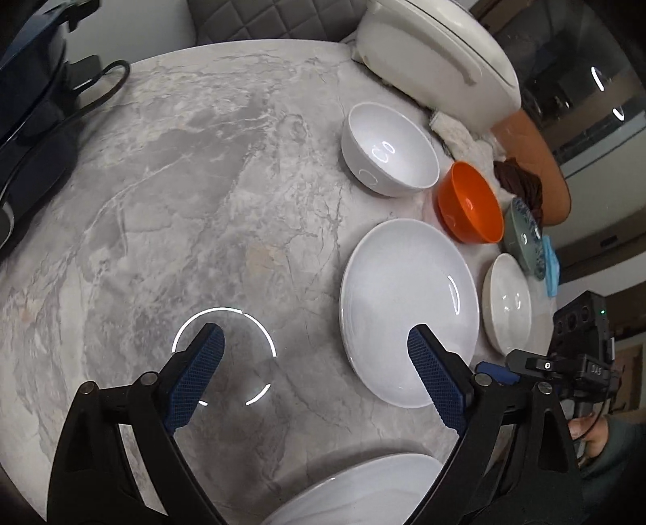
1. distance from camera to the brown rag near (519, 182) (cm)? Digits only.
38.8
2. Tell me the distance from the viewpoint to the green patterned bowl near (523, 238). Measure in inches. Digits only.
14.4
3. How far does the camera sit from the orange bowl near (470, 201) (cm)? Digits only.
30.9
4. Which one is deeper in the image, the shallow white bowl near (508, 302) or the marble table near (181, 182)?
shallow white bowl
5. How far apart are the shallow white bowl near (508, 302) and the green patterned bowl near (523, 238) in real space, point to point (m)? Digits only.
0.184
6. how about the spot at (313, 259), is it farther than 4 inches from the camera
yes
